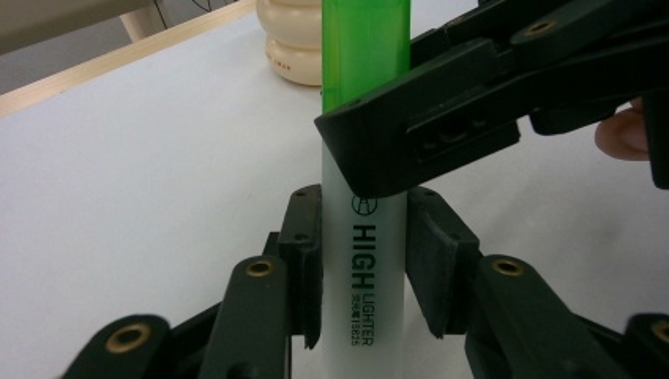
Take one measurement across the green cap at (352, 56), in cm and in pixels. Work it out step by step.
Actual span ≈ 2.0 cm
Edges: (322, 56), (409, 56)
Span in pixels = 409 − 322 = 87 px
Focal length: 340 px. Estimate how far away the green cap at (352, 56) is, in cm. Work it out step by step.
Distance = focal length × actual span / span in pixels = 340 × 2.0 / 87 = 7.8 cm
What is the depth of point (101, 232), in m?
0.21
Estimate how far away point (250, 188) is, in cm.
22.6
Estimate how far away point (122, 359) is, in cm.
5.1
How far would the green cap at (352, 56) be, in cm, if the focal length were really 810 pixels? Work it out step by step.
Distance = focal length × actual span / span in pixels = 810 × 2.0 / 87 = 18.6 cm
